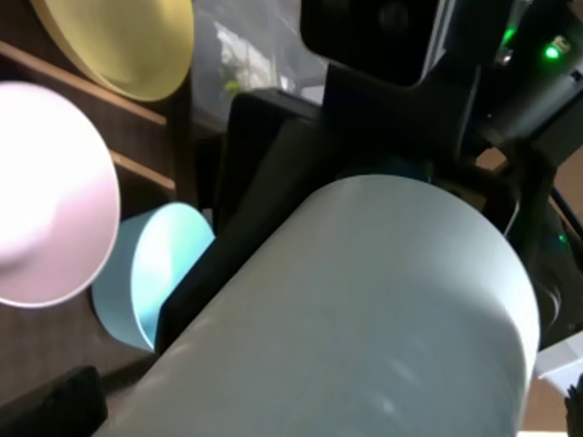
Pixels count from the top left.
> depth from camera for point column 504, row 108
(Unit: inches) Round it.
8 in
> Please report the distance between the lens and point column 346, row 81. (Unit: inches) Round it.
6 in
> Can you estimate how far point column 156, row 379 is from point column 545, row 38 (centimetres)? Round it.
18 cm
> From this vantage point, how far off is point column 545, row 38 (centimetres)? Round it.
18 cm
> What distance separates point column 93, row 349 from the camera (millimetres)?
371 mm
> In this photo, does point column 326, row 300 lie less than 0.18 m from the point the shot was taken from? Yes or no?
yes
